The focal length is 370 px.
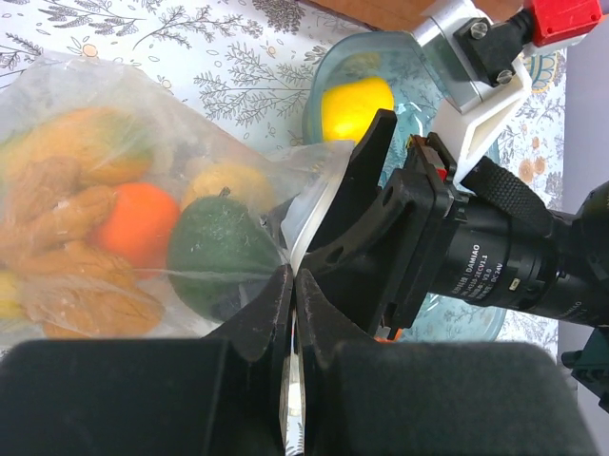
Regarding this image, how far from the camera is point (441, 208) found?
14.1 centimetres

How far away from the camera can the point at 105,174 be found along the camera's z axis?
0.832 ft

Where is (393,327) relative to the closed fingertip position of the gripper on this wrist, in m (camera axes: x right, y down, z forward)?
(0.049, 0.029, 0.033)

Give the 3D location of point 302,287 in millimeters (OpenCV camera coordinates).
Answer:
(2, 18, 117)

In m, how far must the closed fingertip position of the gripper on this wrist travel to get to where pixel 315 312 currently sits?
0.05

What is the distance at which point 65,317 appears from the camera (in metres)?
0.23

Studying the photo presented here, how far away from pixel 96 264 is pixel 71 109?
0.13 meters

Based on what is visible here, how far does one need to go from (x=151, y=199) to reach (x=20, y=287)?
93 mm

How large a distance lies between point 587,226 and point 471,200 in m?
0.05

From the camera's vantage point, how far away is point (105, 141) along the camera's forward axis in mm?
267

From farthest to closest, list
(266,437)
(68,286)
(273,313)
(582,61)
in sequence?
(582,61)
(68,286)
(273,313)
(266,437)

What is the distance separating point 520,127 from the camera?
0.59 meters

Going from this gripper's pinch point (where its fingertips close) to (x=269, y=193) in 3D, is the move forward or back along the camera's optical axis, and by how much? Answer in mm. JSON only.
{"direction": "forward", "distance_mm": 116}

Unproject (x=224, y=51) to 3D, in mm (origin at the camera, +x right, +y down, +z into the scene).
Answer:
(-71, -175, 361)

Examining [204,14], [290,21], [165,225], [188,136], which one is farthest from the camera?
[290,21]

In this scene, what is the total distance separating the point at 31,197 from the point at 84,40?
0.16 meters

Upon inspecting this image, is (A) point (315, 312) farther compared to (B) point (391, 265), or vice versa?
(B) point (391, 265)

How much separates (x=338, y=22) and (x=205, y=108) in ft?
0.63

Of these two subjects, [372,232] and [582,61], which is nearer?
[372,232]

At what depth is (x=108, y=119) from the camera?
0.28 meters

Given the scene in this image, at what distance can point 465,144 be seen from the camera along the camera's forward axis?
0.527 feet

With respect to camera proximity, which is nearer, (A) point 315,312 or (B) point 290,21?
(A) point 315,312

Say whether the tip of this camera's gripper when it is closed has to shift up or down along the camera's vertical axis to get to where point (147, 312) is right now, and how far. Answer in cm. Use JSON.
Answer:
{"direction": "down", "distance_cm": 3.5}

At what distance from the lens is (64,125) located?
25.6 centimetres

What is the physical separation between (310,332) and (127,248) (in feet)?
0.65

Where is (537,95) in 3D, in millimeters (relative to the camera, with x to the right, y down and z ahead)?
(396, -225, 608)

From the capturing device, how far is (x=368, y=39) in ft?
1.14
